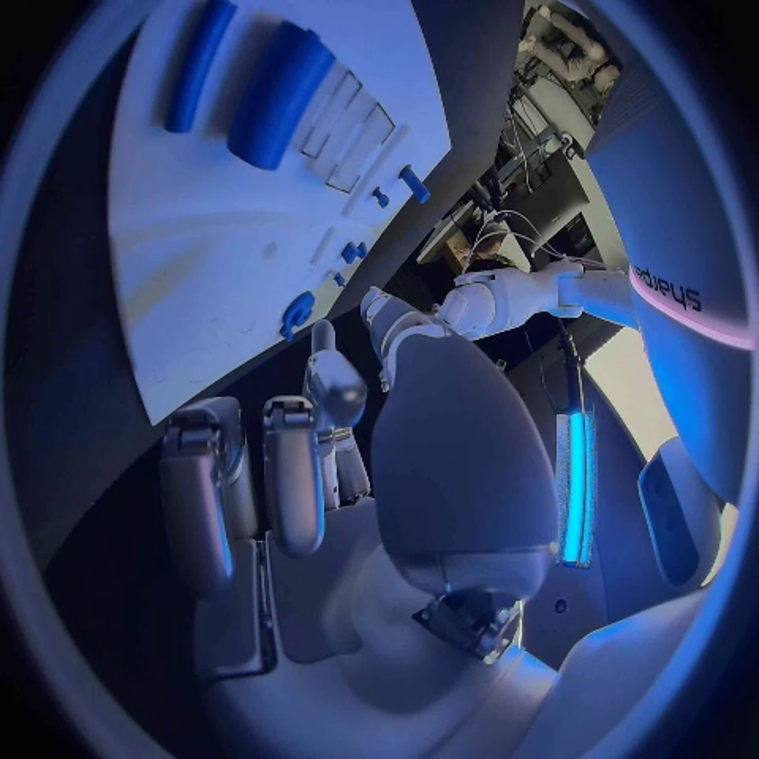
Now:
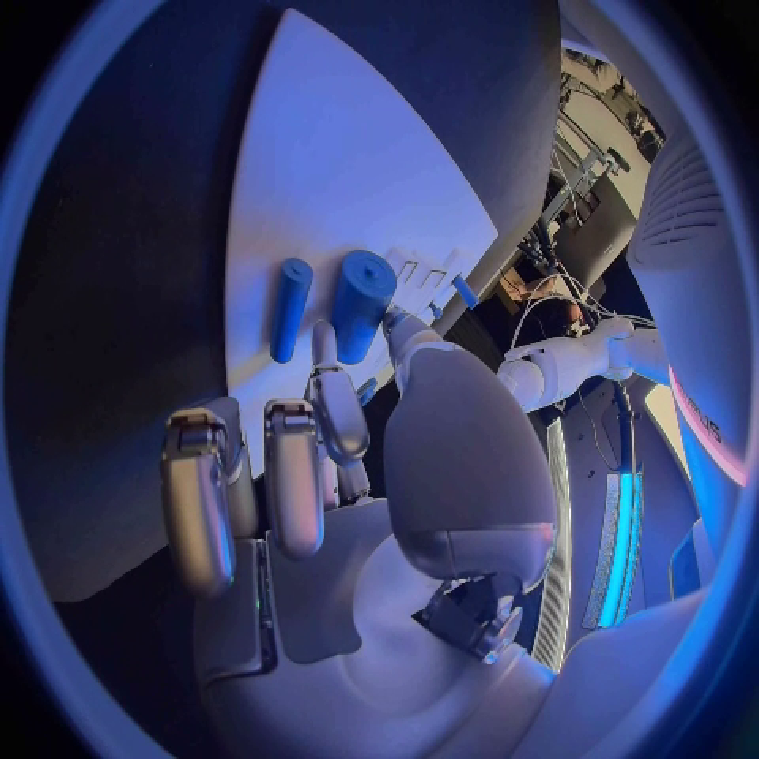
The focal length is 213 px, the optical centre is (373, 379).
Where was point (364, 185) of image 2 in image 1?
out of view
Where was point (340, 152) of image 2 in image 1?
out of view
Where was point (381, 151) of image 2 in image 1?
out of view
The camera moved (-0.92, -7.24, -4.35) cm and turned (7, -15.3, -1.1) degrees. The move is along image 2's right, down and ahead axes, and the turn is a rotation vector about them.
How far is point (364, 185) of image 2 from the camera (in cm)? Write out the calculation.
Match in image 1: out of view, so can't triangulate
Depth by eye ~ 8.5 cm
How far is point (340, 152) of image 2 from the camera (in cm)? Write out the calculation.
Match in image 1: out of view, so can't triangulate
Depth by eye ~ 6.5 cm
